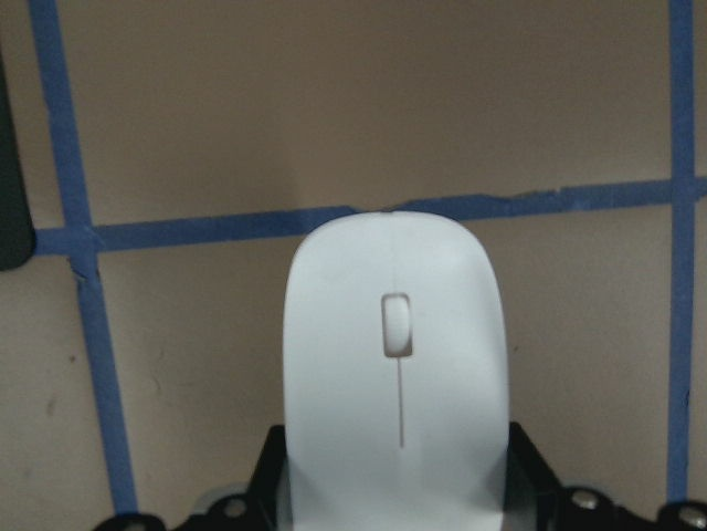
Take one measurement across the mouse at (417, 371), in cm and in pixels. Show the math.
Real size ≈ 6.3 cm
Endpoints: (284, 371), (507, 371)
Size in pixels = 507 - 284 = 223 px
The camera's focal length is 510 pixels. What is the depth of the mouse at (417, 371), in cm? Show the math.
Distance from the camera = focal length * real size / size in pixels = 510 * 6.3 / 223 = 14.4 cm
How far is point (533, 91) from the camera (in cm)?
20.0
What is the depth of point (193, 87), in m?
0.190
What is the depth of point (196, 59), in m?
0.189
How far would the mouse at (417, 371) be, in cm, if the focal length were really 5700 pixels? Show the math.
Distance from the camera = focal length * real size / size in pixels = 5700 * 6.3 / 223 = 161.0 cm
